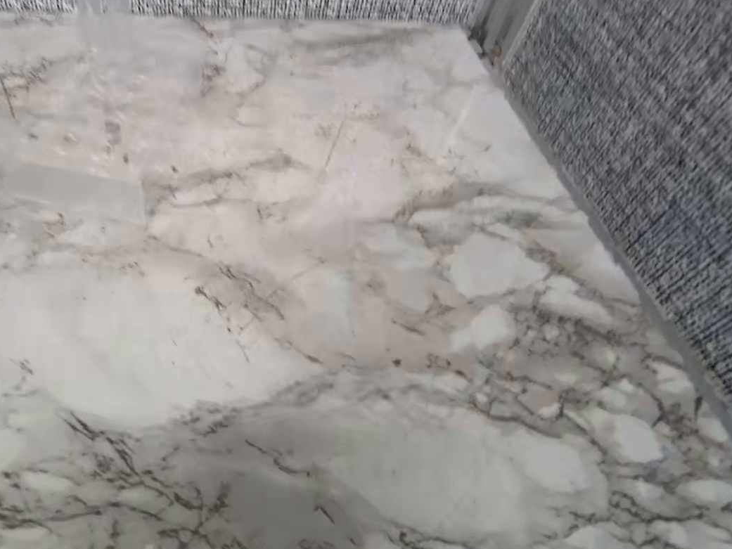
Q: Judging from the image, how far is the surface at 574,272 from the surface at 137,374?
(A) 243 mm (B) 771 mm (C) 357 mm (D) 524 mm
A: A
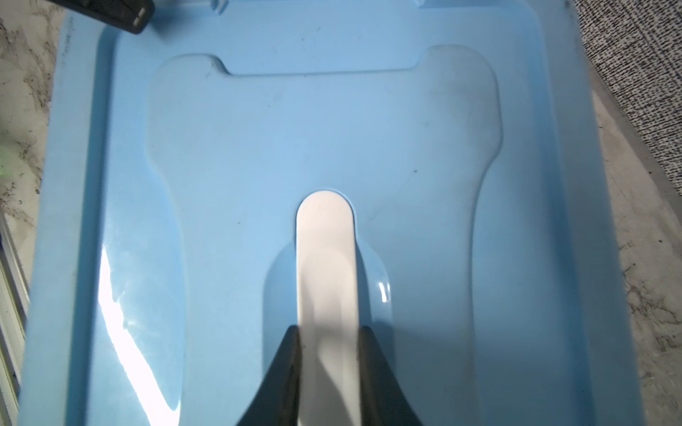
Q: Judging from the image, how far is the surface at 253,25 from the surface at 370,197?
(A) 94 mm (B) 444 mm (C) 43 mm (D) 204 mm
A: A
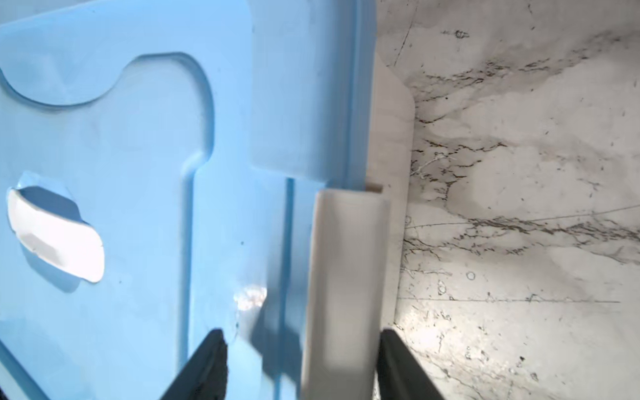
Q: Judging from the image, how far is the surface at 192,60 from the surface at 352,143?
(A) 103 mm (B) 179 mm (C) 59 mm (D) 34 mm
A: C
